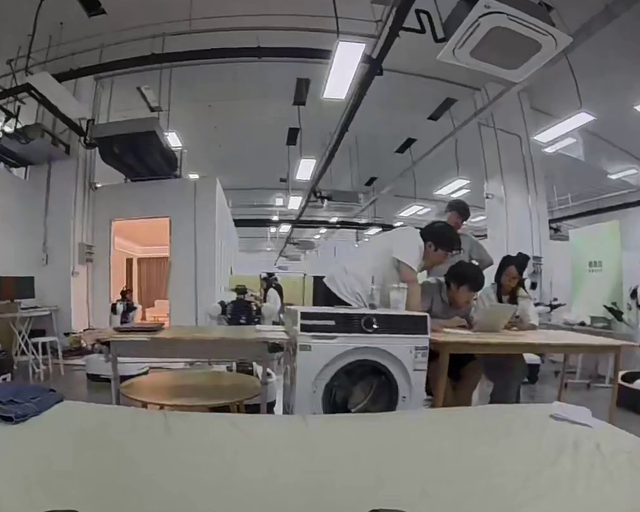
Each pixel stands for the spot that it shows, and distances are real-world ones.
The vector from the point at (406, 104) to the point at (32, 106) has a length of 7.19 m.
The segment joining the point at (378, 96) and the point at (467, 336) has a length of 6.88 m.
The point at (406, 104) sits 7.81 m from the camera.
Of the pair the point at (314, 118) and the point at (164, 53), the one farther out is the point at (314, 118).
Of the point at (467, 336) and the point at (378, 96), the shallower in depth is the point at (467, 336).
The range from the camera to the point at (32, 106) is 4.27 m.
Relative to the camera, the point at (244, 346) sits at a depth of 1.53 m.
